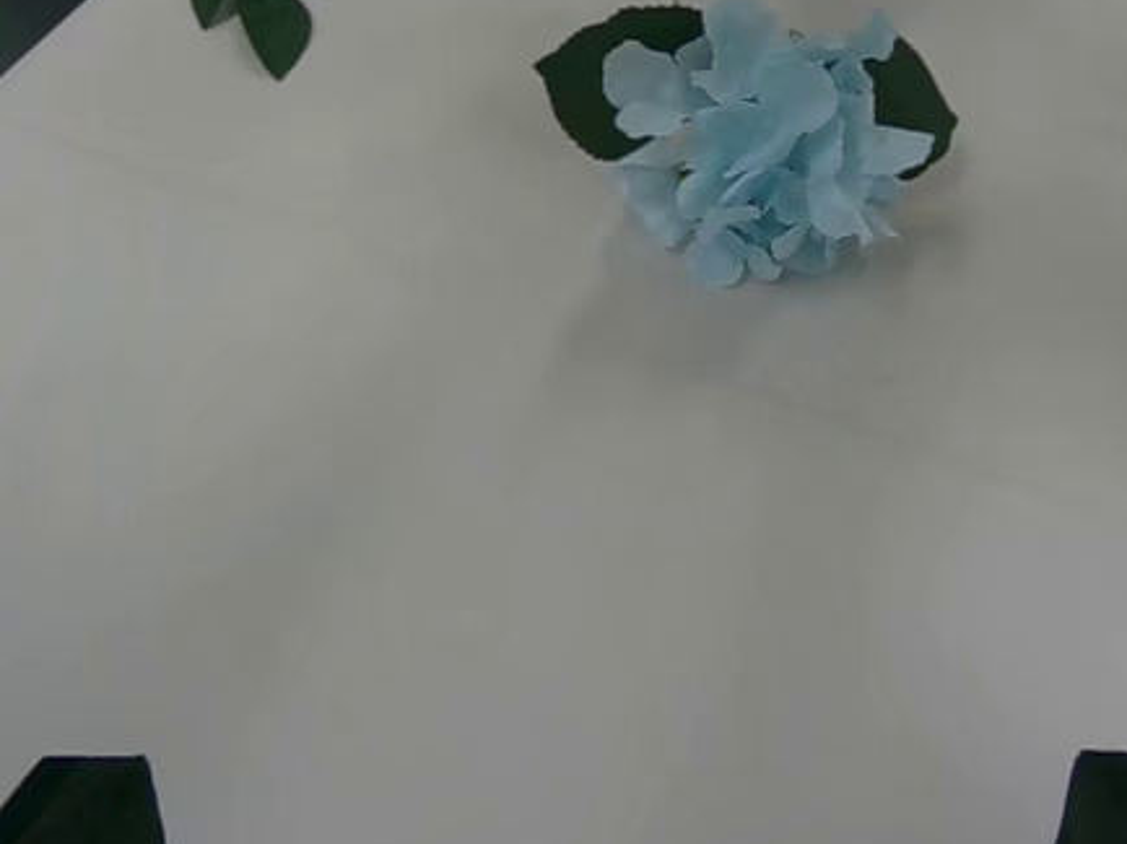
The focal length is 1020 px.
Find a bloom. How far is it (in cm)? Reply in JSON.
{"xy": [746, 149], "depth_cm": 43.5}
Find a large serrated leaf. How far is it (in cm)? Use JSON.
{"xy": [572, 79], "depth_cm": 51.1}
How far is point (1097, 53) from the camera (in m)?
0.636
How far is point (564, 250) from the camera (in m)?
0.500
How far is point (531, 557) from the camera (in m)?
0.407
